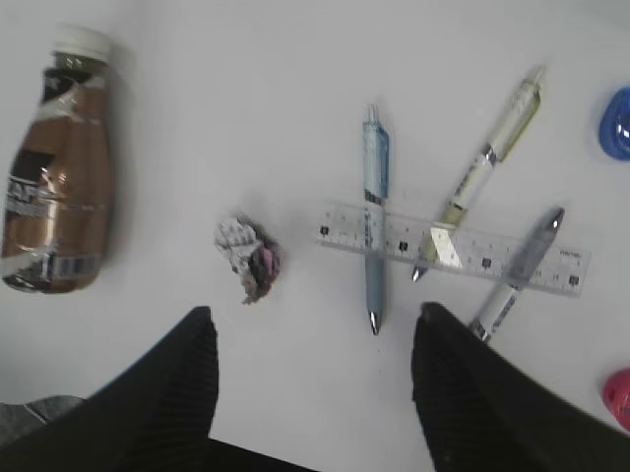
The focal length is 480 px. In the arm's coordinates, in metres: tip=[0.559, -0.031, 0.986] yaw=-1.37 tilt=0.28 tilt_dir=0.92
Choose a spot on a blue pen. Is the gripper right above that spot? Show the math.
Blue pen: at (374, 217)
Where the gripper would land: (363, 194)
Error right in the picture: about 0.008 m
Error up in the picture: about -0.013 m
Picture right, in the arm's axes = (cos(yaw), sin(yaw)) = (cos(-1.37), sin(-1.37)) = (0.199, -0.980)
Picture up, in the arm's axes = (-sin(yaw), cos(yaw)) = (0.980, 0.199)
Move = error right * picture right + error up * picture up = 0.008 * (0.199, -0.980) + (-0.013) * (0.980, 0.199) = (-0.011, -0.010) m
Goal = tip + move = (0.559, -0.031) + (-0.011, -0.010) = (0.548, -0.041) m
Length of the move = sqrt((-0.011)^2 + (-0.010)^2) = 0.015 m
Lined up (within 0.02 m)? 0.015 < 0.02, so yes
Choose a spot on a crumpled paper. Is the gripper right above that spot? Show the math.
Crumpled paper: at (248, 258)
Where the gripper would land: (363, 194)
Error right in the picture: about -0.069 m
Error up in the picture: about -0.038 m
Picture right, in the arm's axes = (cos(yaw), sin(yaw)) = (cos(-1.37), sin(-1.37)) = (0.199, -0.980)
Picture up, in the arm's axes = (-sin(yaw), cos(yaw)) = (0.980, 0.199)
Move = error right * picture right + error up * picture up = -0.069 * (0.199, -0.980) + (-0.038) * (0.980, 0.199) = (-0.051, 0.060) m
Goal = tip + move = (0.559, -0.031) + (-0.051, 0.060) = (0.508, 0.029) m
Length of the move = sqrt((-0.051)^2 + 0.060^2) = 0.079 m
Lined up (within 0.02 m)? 0.079 >= 0.02, so no
